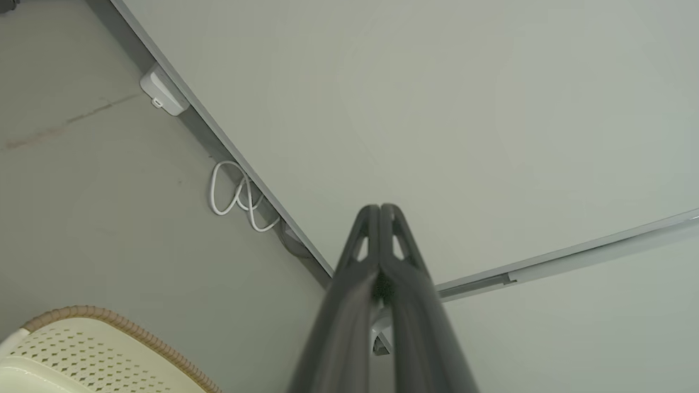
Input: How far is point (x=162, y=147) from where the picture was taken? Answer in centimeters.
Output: around 71.3 cm
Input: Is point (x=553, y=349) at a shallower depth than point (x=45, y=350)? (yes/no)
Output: no
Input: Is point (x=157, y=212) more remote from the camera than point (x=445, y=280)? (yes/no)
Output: no
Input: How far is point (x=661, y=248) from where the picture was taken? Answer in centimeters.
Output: around 71.8 cm
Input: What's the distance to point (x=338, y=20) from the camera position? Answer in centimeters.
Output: around 59.6 cm
